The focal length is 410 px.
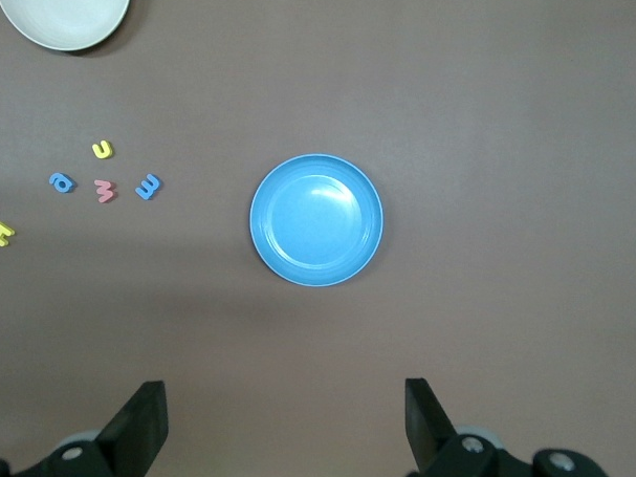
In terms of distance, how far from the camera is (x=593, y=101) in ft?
1.970

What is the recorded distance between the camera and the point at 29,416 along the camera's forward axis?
663 mm

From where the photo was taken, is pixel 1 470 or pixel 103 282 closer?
pixel 1 470

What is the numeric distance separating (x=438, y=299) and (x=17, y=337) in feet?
2.238

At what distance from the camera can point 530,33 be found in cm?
59.2

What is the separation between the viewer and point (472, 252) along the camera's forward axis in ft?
2.057

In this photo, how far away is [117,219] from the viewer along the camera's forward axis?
24.74 inches

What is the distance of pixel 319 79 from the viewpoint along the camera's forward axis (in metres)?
0.602

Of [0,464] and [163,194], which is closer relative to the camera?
[0,464]

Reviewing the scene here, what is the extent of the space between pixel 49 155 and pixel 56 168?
2.1cm

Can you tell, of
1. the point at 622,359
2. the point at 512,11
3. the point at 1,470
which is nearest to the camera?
the point at 1,470

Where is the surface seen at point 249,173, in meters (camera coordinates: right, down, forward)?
(-0.104, -0.099, 0.618)

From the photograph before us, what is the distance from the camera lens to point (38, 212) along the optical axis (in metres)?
0.628

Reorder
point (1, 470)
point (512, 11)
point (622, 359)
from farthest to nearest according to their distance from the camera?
point (622, 359) > point (512, 11) > point (1, 470)

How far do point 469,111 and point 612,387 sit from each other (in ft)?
1.622

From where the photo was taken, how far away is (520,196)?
61.7 centimetres

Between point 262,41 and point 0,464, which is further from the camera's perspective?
point 262,41

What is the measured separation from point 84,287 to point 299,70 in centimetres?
47.8

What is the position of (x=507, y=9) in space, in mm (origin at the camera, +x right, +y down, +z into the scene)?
(277, -334, 589)

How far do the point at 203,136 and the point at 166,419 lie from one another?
526 millimetres

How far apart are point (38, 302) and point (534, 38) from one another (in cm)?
86.8

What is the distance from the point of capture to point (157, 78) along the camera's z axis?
1.982ft

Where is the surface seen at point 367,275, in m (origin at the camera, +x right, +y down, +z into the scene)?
(0.076, 0.057, 0.633)
